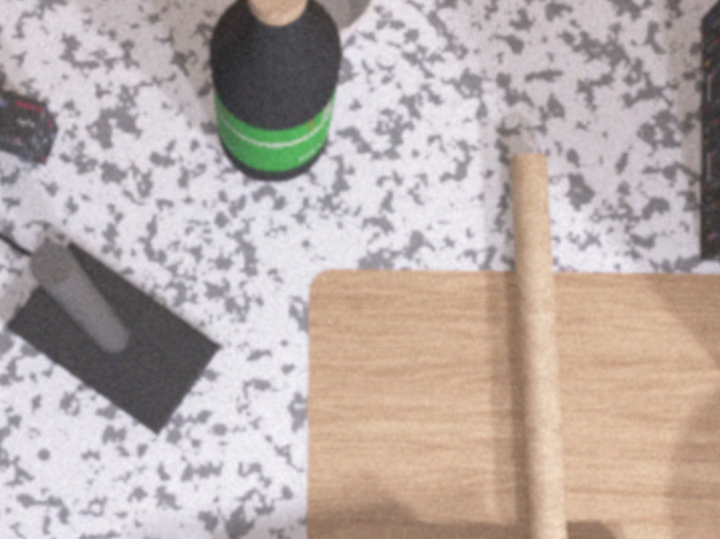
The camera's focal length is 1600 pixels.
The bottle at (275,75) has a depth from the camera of 0.871 m.
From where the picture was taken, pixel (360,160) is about 1.091 m away.
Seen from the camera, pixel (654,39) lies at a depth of 1.116 m.
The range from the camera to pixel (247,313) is 1.071 m.
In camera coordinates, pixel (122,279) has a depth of 1.054 m.
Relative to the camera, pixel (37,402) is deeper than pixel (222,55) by 0.167 m.
